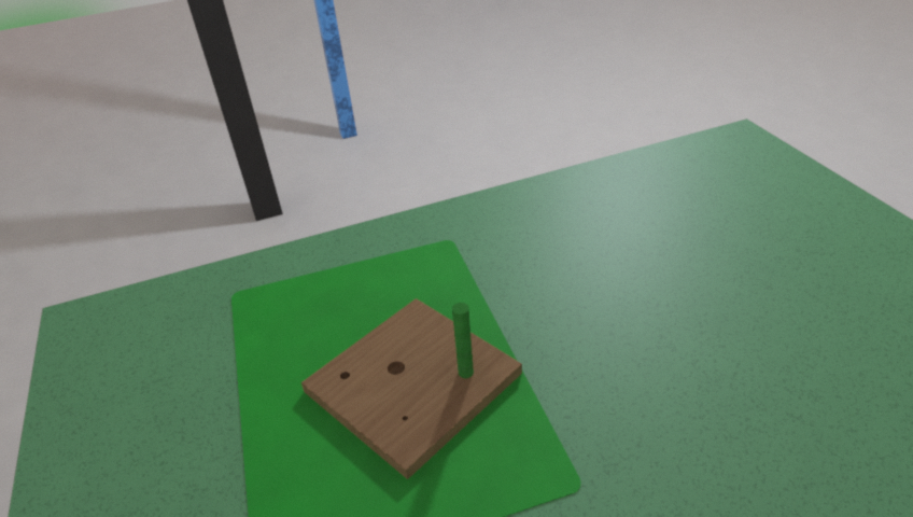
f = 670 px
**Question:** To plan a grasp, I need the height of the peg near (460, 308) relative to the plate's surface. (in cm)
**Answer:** 6 centimetres

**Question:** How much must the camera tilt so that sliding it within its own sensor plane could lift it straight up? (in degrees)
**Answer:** 39 degrees

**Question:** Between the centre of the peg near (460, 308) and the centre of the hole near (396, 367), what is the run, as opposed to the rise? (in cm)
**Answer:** 5 centimetres

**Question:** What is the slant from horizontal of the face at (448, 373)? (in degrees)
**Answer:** 0 degrees

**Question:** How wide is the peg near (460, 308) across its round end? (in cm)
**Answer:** 1 centimetre

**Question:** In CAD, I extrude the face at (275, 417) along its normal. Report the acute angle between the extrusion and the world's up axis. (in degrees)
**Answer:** 0 degrees

